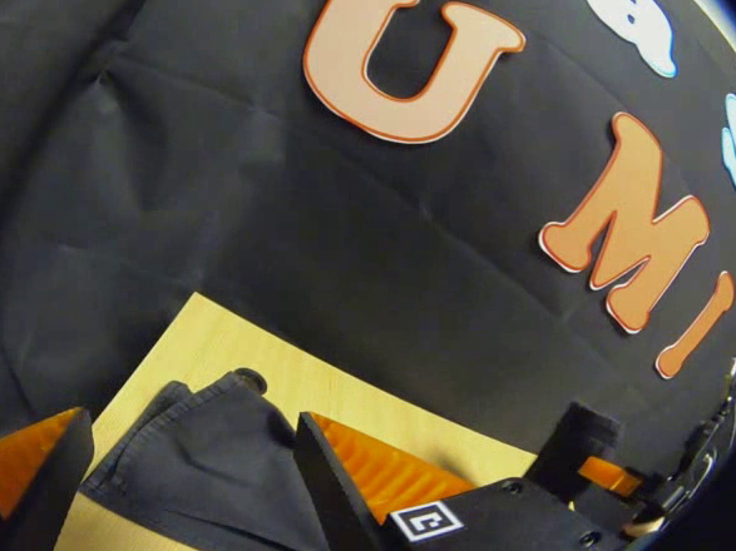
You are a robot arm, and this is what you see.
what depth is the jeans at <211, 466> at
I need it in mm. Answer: 368 mm
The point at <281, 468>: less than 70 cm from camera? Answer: yes
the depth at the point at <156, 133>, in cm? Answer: 55.8 cm
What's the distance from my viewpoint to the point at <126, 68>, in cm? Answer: 46.3 cm
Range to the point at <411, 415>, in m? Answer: 0.773 m
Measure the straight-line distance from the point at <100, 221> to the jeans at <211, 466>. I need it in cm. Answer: 52.0 cm
